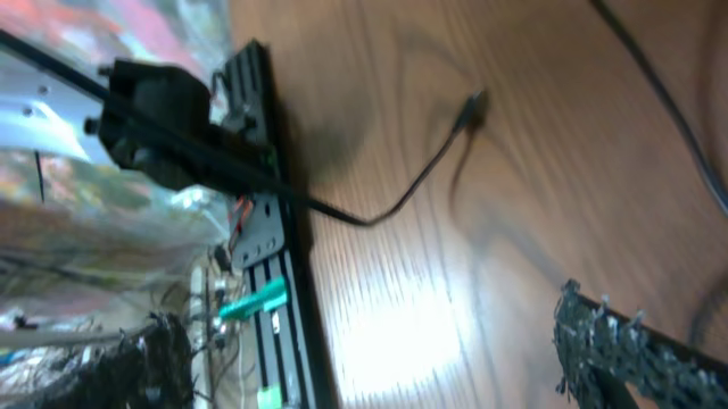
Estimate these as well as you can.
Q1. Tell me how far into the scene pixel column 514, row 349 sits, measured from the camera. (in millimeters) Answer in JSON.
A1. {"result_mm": 236}

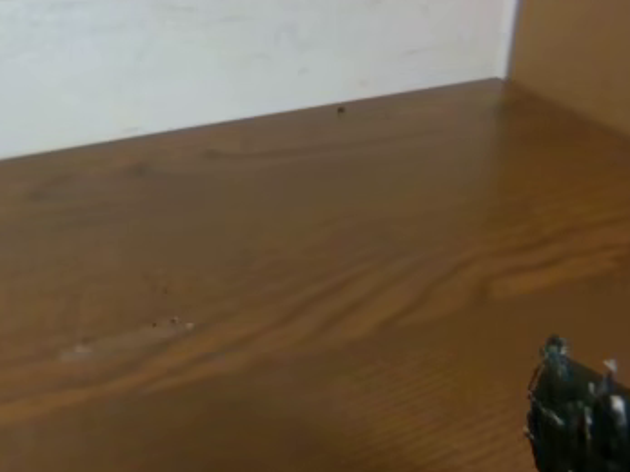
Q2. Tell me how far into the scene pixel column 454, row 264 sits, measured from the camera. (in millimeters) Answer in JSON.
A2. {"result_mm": 432}

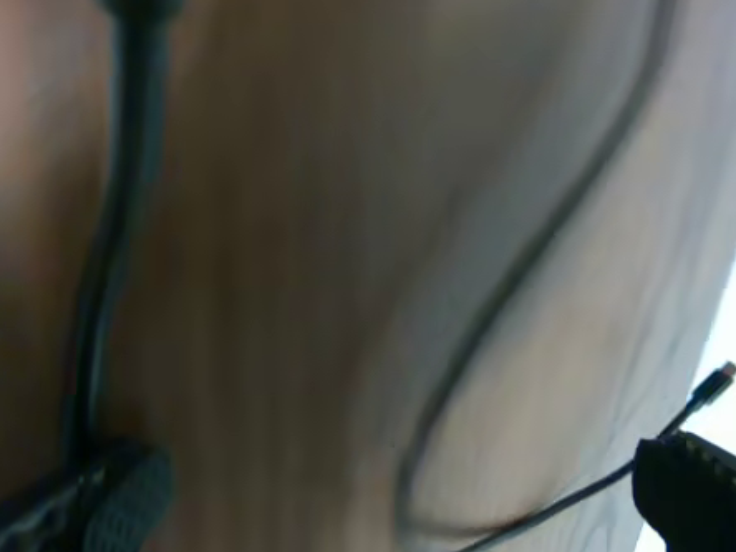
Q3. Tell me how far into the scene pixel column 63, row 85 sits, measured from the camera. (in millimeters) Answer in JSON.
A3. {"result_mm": 74}

